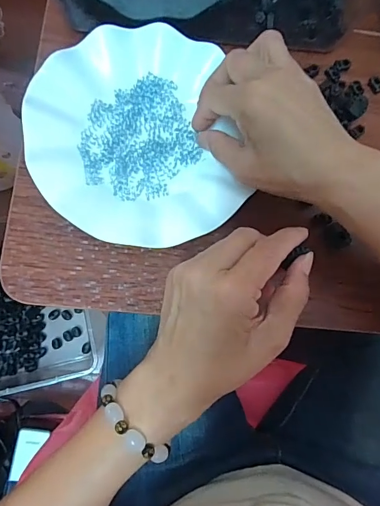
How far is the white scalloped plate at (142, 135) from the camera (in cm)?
31.1
